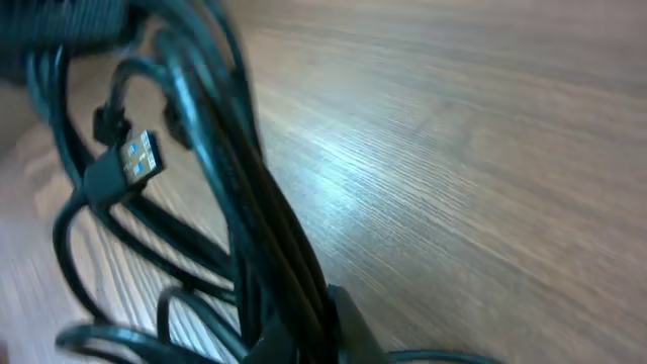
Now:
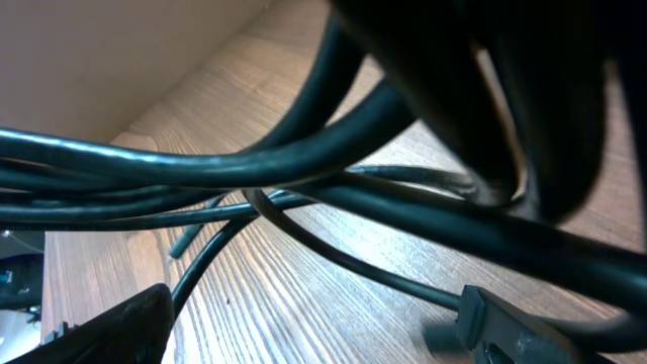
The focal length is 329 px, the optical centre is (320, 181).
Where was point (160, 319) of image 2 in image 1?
on the gripper
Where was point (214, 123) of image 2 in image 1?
[144, 108]
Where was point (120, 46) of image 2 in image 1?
hidden
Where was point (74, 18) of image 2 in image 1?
out of view
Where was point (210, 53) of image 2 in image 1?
hidden
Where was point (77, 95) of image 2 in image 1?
out of view
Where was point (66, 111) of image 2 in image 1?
out of view
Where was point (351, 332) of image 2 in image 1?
hidden
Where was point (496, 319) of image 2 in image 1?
on the gripper
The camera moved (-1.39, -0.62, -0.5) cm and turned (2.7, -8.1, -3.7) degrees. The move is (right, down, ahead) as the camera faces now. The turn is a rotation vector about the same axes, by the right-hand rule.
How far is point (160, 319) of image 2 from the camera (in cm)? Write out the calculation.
Same point in image 1: it moves with the camera, so can't triangulate
Depth by eye ≈ 8.6 cm
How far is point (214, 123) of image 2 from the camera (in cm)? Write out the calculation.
Same point in image 1: (144, 108)
Lens distortion: small
With the camera's turn undone = (144, 108) rotated by (-2.7, 8.1, 3.7) degrees = (205, 119)
Parallax in x = 205 - 214 = -9 px, too small to triangulate
Depth by eye ≈ 51.3 cm
